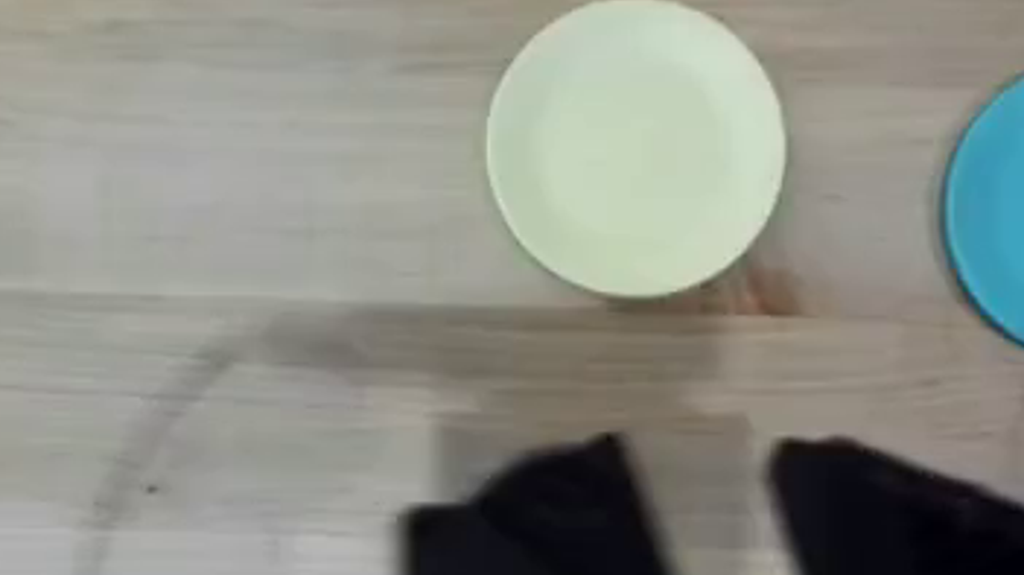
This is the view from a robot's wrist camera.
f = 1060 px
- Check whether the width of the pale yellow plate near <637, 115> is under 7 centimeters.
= No.
